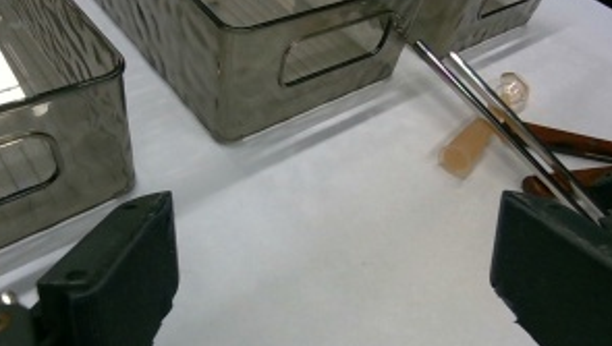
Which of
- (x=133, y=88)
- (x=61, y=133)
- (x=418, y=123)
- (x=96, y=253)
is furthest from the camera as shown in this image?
(x=418, y=123)

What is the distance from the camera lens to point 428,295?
221mm

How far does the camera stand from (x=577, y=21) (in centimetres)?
45.1

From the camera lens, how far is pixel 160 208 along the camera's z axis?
0.089 meters

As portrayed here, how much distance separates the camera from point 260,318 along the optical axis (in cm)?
19.7

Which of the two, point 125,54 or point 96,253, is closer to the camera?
point 96,253

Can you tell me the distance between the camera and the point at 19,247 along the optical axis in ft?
0.646

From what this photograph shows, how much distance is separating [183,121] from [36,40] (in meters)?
0.109

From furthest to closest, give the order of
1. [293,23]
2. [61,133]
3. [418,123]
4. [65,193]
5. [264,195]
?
[418,123] → [264,195] → [293,23] → [65,193] → [61,133]

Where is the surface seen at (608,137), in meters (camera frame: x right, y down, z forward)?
(0.224, -0.026, 0.334)

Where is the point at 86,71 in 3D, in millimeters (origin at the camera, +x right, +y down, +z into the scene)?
(-107, -49, 218)

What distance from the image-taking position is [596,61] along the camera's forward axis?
407 millimetres

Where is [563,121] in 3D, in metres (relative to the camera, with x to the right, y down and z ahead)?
(0.191, -0.038, 0.337)

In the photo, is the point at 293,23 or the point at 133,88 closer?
the point at 293,23

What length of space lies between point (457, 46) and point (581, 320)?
31.6 centimetres

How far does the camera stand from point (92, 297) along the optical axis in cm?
6.2

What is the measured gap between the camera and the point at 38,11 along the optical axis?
0.793ft

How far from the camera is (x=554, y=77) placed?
0.375 m

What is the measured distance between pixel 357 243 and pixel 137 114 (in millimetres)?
147

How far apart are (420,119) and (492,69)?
0.341 ft

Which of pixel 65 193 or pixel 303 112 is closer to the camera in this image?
pixel 65 193

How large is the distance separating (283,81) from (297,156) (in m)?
0.044
